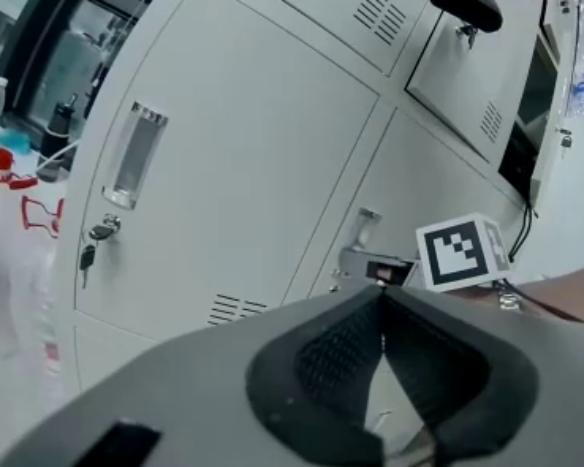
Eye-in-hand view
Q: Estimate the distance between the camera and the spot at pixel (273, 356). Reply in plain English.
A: 6.7 cm, roughly.
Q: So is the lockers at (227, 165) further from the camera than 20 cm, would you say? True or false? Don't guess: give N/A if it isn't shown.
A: True.
